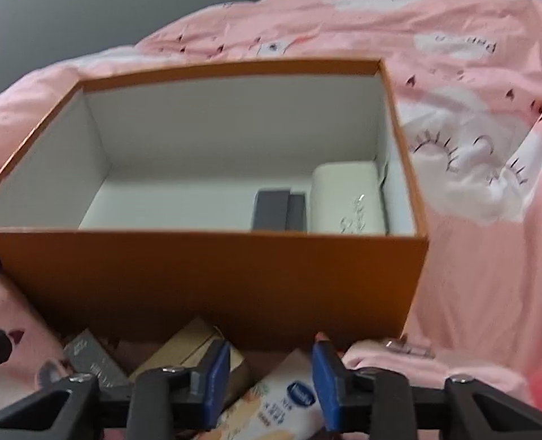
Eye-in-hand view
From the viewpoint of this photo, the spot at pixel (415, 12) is 72.8cm away.
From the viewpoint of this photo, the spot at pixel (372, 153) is 41.9cm away.
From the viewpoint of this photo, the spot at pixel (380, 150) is 37.7cm away.
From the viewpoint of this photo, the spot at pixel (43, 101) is 42.9cm away.
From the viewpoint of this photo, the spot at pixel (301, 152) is 43.0cm away.
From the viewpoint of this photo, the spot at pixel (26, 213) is 31.8cm away.
